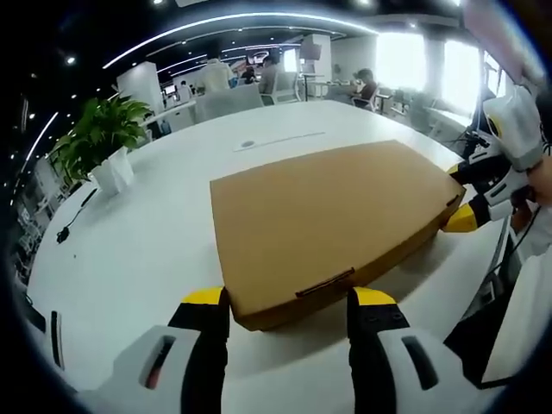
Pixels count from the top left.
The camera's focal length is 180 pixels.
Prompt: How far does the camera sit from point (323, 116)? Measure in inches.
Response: Its depth is about 28.0 inches.

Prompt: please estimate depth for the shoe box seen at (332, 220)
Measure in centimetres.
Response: Somewhere near 14.3 centimetres.

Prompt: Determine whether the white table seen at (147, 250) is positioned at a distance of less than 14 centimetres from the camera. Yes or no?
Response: no

